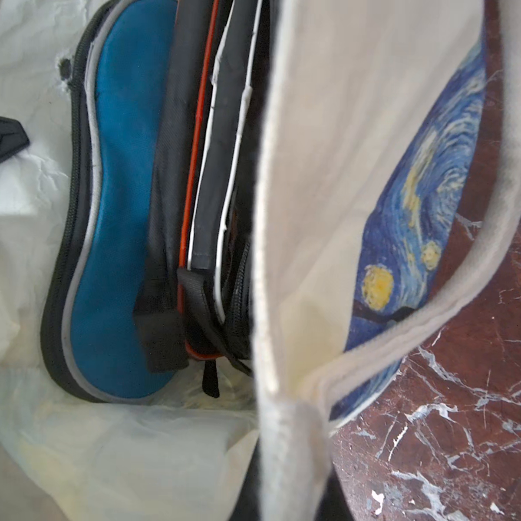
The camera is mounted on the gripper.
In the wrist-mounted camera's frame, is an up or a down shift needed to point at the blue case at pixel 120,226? up
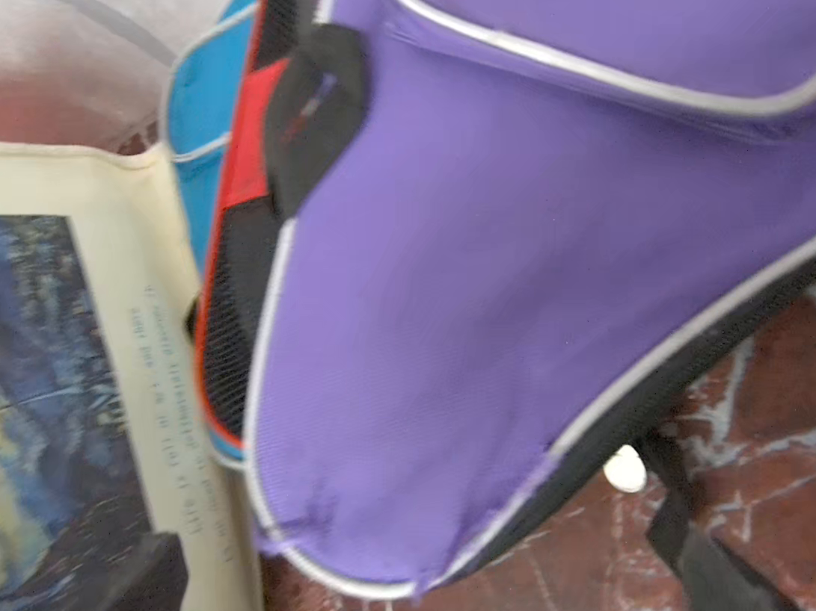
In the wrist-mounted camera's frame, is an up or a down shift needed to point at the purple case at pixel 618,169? up
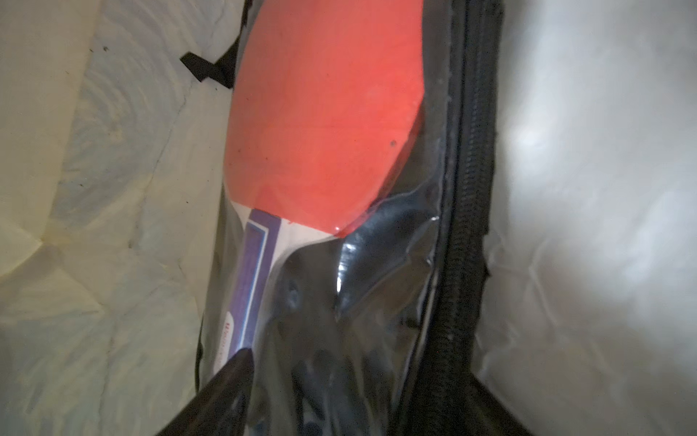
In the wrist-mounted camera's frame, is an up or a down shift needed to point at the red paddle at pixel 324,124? up
